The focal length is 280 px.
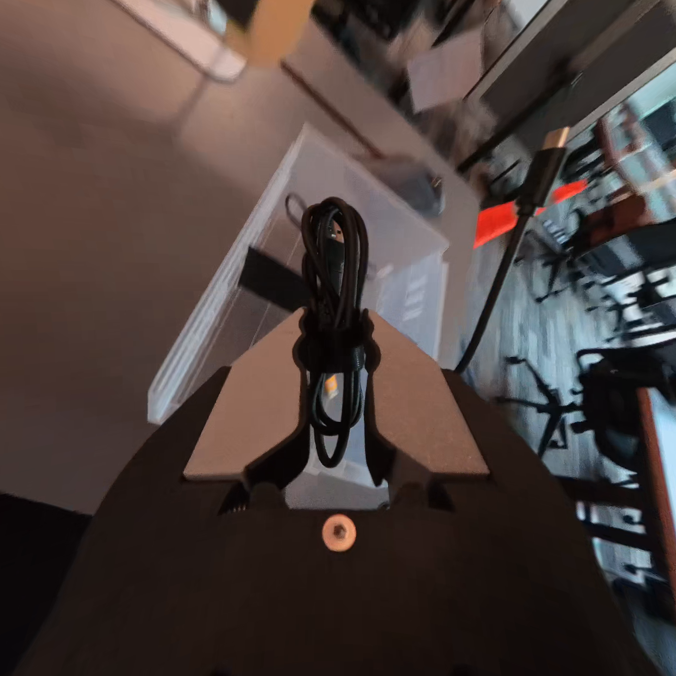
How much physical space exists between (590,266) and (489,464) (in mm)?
2868

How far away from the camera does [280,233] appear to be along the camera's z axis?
350 mm

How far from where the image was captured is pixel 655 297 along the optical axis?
2.59m

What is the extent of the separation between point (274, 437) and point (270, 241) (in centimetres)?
31.1

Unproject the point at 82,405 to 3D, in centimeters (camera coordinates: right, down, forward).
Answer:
(-19.7, 5.2, 21.8)

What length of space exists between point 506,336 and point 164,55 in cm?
218.8

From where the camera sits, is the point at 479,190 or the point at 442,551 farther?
the point at 479,190

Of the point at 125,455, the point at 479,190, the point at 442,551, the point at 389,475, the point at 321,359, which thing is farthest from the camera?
the point at 479,190

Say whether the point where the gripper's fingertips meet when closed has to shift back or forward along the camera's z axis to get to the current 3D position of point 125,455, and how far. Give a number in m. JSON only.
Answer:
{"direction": "forward", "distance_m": 0.071}

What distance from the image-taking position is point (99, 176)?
26.5cm

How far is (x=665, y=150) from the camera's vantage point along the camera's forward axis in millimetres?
3887

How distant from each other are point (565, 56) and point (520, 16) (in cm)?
627.2

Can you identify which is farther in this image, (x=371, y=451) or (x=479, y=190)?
(x=479, y=190)

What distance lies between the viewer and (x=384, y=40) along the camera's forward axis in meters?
1.45

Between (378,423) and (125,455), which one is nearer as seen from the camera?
(378,423)

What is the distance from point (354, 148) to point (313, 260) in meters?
0.44

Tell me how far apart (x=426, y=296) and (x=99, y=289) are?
0.32 metres

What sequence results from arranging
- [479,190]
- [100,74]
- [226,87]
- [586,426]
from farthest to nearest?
1. [479,190]
2. [586,426]
3. [226,87]
4. [100,74]

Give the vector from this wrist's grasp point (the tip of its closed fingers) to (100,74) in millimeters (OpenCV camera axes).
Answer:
(-242, -254, 136)

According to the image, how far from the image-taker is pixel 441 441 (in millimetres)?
70

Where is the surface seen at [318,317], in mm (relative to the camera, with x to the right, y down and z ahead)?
(-9, -9, 132)

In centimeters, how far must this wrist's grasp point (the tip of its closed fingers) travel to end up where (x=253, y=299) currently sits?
18.5

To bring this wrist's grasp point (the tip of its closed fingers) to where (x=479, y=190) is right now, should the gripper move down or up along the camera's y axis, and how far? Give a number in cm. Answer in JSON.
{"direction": "up", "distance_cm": 123.8}

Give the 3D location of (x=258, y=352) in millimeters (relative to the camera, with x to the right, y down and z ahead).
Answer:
(-28, 5, 101)

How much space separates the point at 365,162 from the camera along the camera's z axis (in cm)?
46.5

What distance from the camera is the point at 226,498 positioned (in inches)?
2.30

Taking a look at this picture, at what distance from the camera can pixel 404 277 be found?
393 mm
